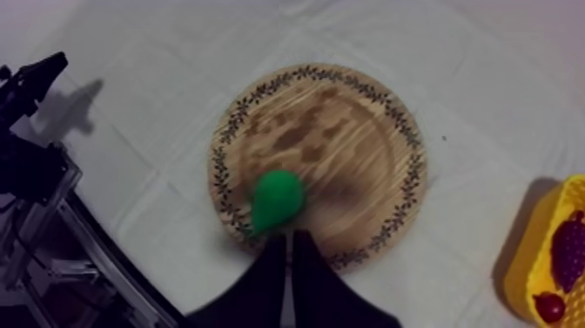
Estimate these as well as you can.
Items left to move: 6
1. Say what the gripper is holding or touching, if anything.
Unclear, but a green item is right by its fingertips
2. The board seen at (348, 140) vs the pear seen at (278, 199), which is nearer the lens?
the pear
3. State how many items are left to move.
There are 6 items left to move.
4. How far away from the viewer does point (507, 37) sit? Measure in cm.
about 51.1 centimetres
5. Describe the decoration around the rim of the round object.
A ring of dark, leafy sprigs runs around its rim.
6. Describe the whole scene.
A round wooden plate or board sits on a pale, creased surface, with a green, teardrop-shaped item over its lower left part. A yellow basket holding a purple bunch of grapes and a small red fruit is at the right edge. Black and metallic equipment is at the left, and dark gripper fingers reach in from the bottom.
